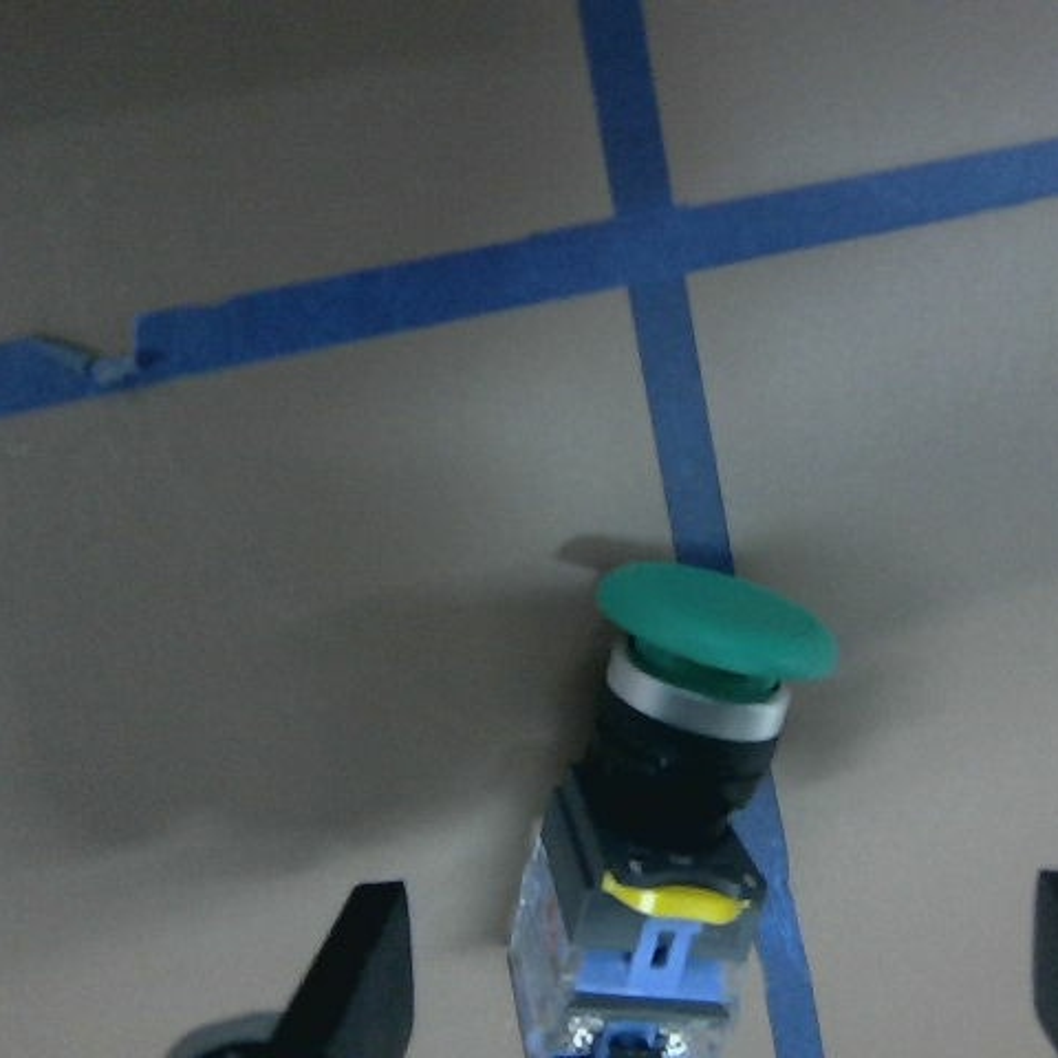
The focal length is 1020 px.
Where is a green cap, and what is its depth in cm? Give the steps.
Position in the image: (713, 633)
Edges: (598, 595), (828, 671)
Apparent span = √((828 - 598)² + (671 - 595)²) = 242 px
Physical span ≈ 3.8 cm
Depth = focal length × physical span / apparent span = 1020 × 3.8 / 242 = 16.0 cm
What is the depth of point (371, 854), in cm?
17.9
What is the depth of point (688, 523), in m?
0.179
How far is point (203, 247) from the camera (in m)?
0.151
